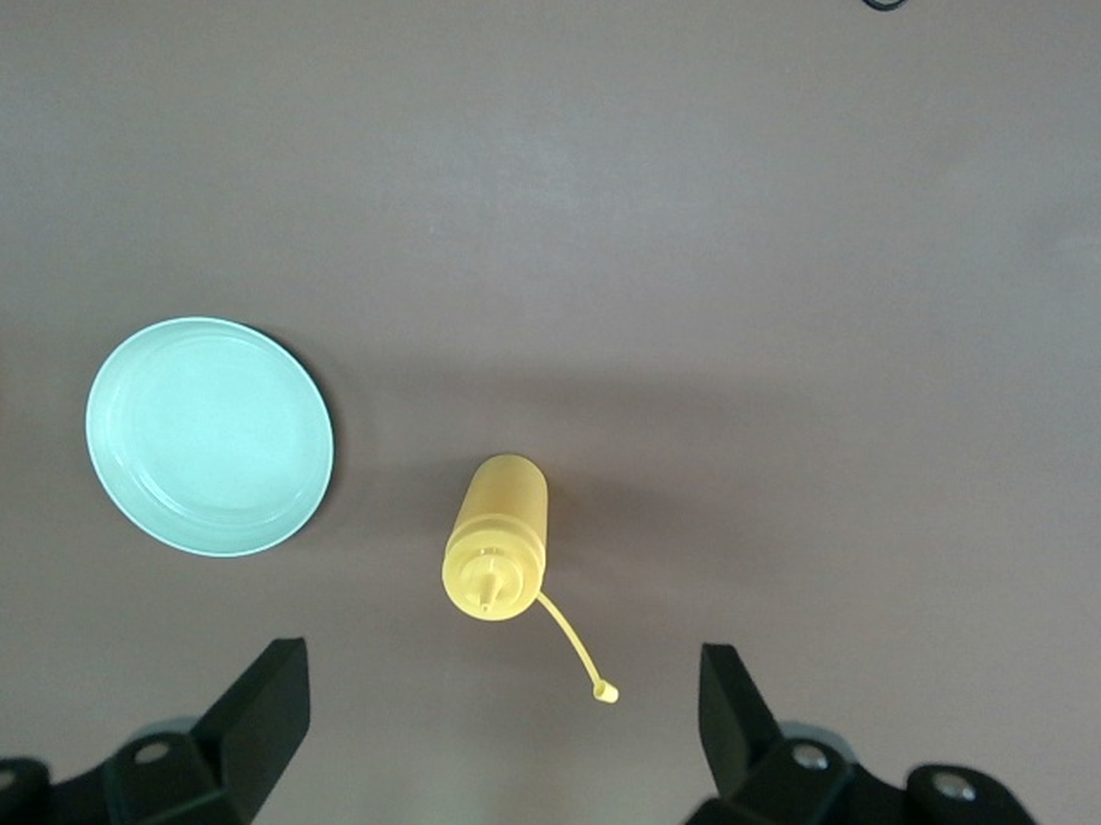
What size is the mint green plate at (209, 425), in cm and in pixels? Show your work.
Actual span ≈ 19.8 cm
Opposite edges: (86, 437), (332, 437)
Span in pixels = 332 - 86 = 246 px
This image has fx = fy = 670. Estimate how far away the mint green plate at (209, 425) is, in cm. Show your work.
Distance = focal length × actual span / span in pixels = 670 × 19.8 / 246 = 53.9 cm
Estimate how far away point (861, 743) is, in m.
0.619
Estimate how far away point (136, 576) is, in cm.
58.4
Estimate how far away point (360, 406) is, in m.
0.551
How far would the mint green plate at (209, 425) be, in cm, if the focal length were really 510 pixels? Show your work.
Distance = focal length × actual span / span in pixels = 510 × 19.8 / 246 = 41.0 cm
